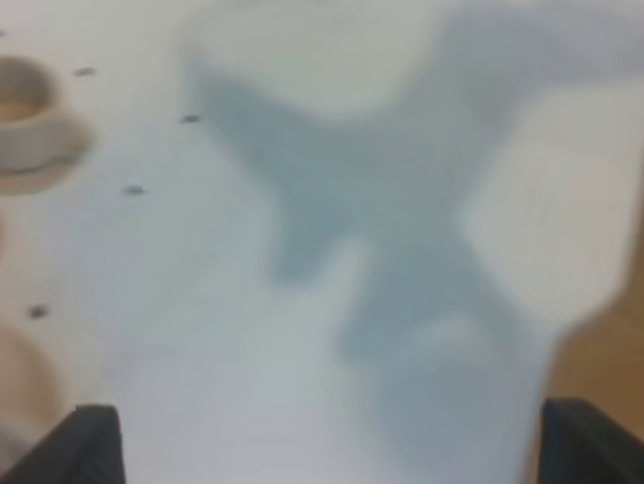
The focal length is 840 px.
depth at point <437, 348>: 39.1 cm.
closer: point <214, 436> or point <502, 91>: Point <214, 436>.
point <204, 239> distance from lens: 40.4 cm.
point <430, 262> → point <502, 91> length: 12.7 cm.
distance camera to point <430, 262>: 41.5 cm.
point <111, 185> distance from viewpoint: 41.3 cm.
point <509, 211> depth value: 43.7 cm.
